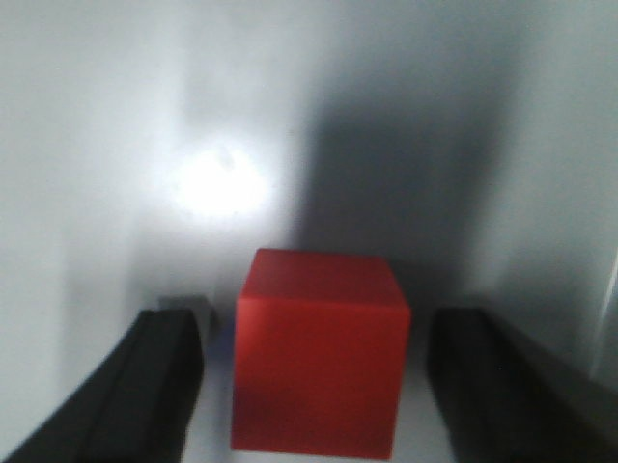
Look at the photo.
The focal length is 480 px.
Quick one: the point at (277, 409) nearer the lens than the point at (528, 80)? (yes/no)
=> Yes.
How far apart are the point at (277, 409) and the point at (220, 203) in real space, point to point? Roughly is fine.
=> 5cm.
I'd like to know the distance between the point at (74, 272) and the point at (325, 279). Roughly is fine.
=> 7cm.
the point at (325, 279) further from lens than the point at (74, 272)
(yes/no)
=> No.
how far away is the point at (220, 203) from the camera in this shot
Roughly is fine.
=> 12cm.
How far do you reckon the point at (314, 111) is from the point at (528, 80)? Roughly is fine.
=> 5cm.
